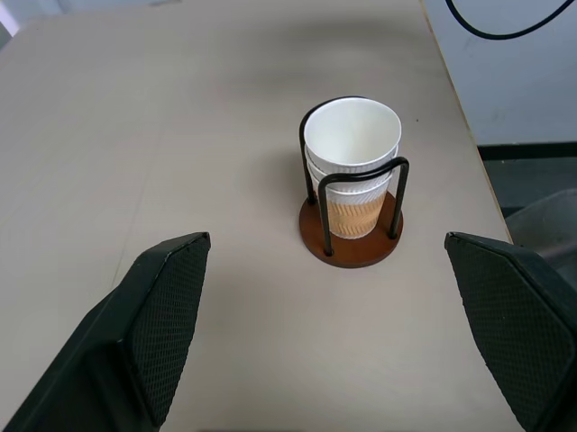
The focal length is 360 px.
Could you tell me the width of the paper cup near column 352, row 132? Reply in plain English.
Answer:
About 7.2 cm across.
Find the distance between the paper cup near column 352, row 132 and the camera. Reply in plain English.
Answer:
29.5 cm or so.
